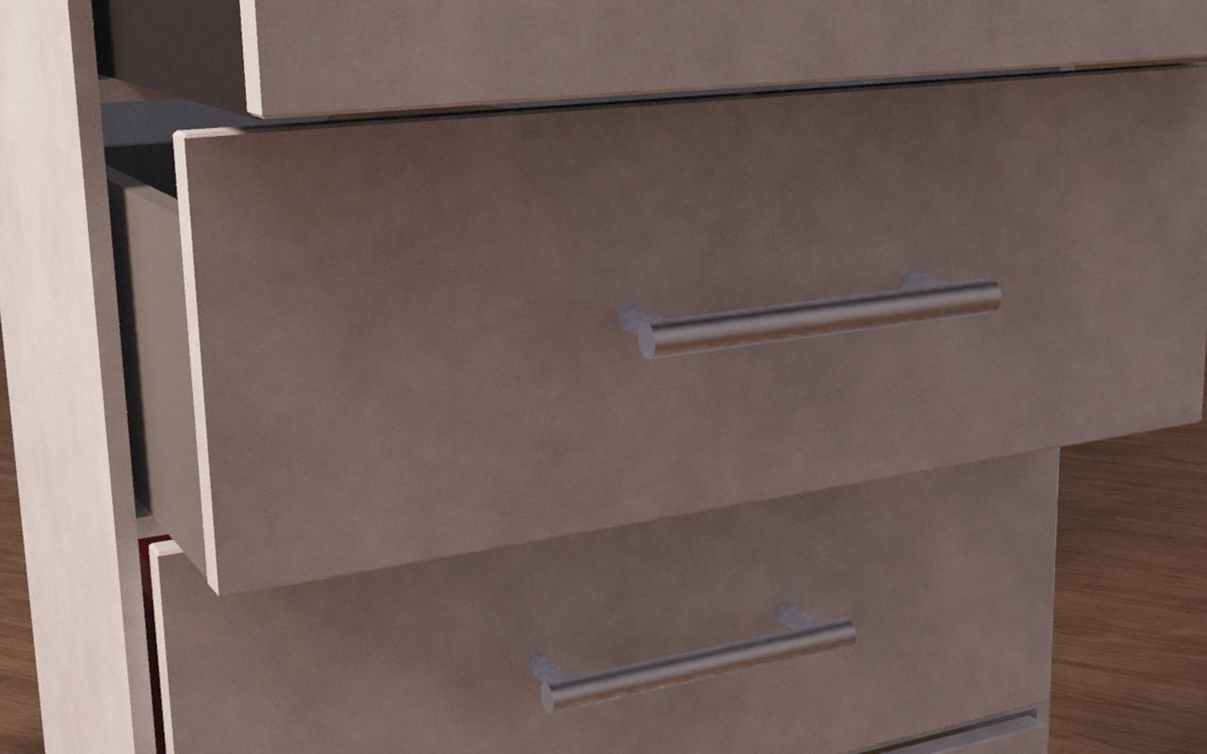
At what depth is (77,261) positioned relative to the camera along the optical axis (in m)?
0.597

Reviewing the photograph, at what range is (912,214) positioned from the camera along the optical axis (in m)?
0.604

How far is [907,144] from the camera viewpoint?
59.7 centimetres

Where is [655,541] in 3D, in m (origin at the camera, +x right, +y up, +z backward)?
(0.019, -0.061, -0.679)

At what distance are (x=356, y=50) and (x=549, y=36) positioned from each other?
5.0 centimetres

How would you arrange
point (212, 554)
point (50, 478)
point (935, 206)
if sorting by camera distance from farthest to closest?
point (50, 478), point (935, 206), point (212, 554)

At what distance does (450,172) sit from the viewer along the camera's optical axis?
52.8 centimetres

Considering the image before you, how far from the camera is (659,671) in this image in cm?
65.0

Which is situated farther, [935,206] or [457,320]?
[935,206]

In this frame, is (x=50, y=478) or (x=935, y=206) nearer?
(x=935, y=206)

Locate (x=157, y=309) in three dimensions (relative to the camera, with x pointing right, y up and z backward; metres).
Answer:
(-0.136, 0.021, -0.558)

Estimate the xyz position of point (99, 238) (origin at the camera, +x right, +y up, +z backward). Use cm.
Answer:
(-15.9, 4.3, -57.7)

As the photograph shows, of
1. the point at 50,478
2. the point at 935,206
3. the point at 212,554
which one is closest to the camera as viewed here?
the point at 212,554

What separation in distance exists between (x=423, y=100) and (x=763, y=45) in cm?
9.5

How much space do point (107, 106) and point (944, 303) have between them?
387mm

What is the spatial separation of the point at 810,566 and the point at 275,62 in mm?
362

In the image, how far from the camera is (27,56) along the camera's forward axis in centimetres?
63.4

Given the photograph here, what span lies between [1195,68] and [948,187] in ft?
0.364

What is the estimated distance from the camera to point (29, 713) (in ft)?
4.966

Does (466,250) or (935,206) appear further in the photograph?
(935,206)

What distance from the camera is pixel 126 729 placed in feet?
2.050

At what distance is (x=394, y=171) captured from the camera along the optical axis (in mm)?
520

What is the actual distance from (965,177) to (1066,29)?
0.315 feet
